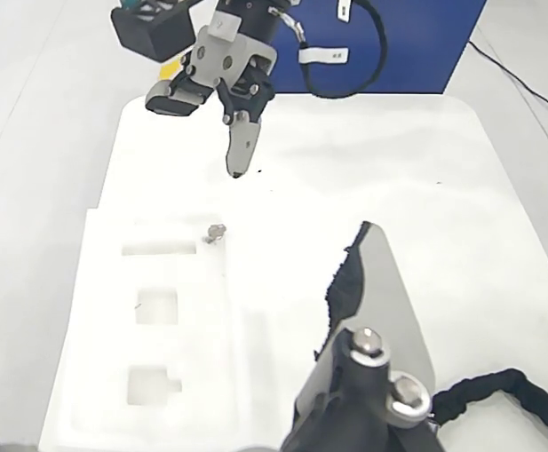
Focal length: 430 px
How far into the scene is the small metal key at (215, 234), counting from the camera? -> 55.2 centimetres
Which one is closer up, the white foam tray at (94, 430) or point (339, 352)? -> Point (339, 352)
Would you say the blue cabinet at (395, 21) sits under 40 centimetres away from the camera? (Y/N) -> N
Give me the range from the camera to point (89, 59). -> 176.9 centimetres
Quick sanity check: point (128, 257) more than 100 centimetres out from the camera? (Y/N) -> N
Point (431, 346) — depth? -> 54.7 centimetres
